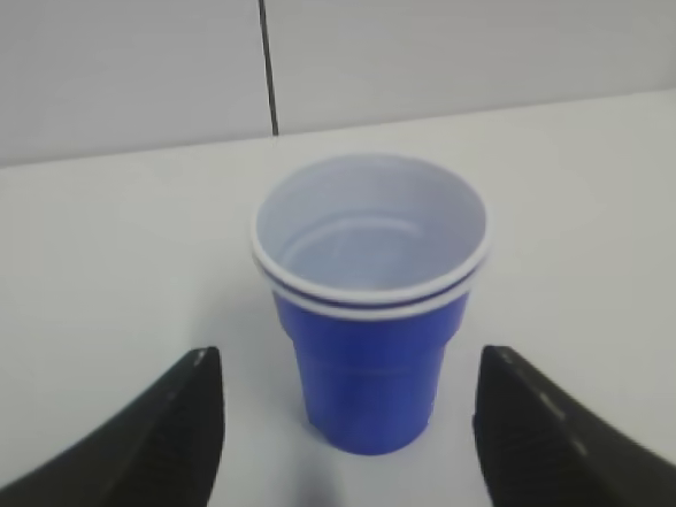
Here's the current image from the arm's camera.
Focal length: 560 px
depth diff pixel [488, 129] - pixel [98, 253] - 10.5 cm
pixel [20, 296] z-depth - 28.7 cm
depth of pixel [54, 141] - 37.0 cm
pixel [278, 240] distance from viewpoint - 18.9 cm
